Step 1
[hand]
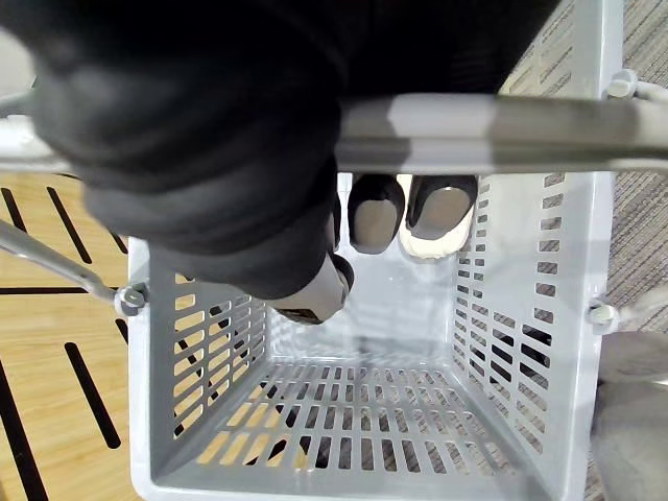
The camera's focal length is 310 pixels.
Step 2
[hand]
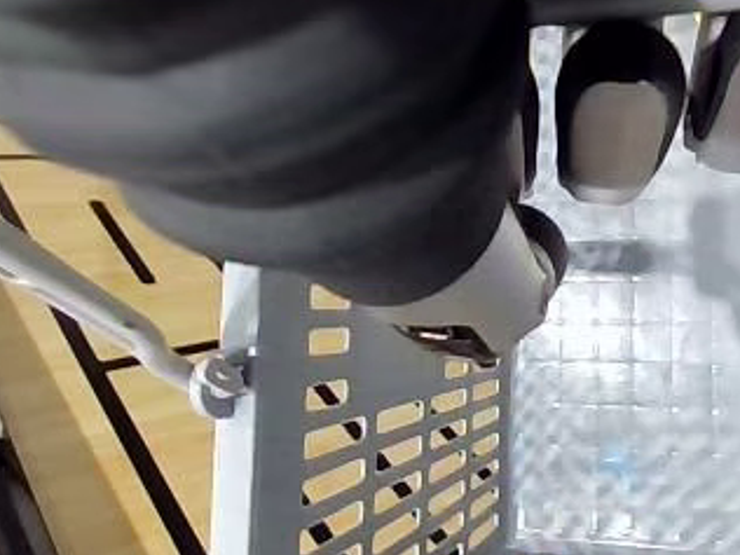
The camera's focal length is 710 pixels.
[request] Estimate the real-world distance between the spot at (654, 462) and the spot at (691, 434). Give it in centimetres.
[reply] 2.1 cm
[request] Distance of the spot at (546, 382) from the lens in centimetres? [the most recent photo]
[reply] 33.1 cm
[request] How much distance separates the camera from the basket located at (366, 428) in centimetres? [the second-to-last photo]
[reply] 25.7 cm
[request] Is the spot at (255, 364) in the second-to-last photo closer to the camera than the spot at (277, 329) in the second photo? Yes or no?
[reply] no
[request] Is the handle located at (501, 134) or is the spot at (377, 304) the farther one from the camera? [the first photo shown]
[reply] the spot at (377, 304)
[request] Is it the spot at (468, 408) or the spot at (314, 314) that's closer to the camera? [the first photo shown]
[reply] the spot at (314, 314)
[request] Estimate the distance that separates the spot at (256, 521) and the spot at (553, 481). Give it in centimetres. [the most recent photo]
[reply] 16.4 cm
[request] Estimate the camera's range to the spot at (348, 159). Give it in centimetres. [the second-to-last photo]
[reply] 6.4 cm
